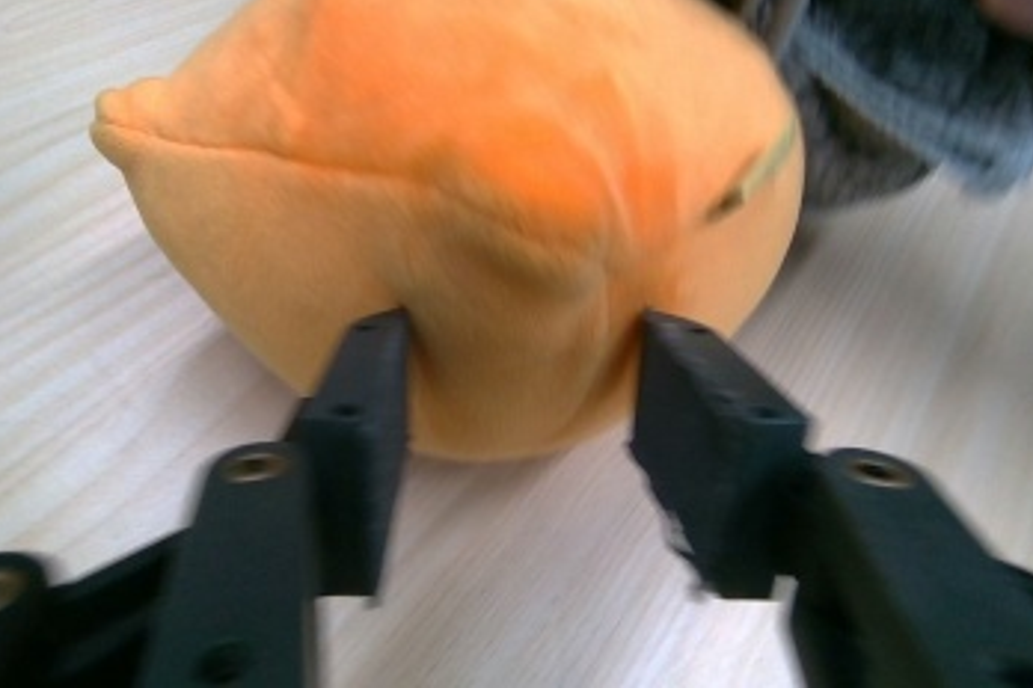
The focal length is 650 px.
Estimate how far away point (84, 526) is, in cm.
13.8
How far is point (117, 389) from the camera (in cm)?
15.8
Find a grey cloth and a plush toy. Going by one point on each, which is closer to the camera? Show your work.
Grey cloth: at (906, 75), depth: about 15.8 cm
Plush toy: at (488, 152), depth: about 11.0 cm
Compare the depths: 11.0 < 15.8
Closer: plush toy
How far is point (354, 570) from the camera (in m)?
0.078
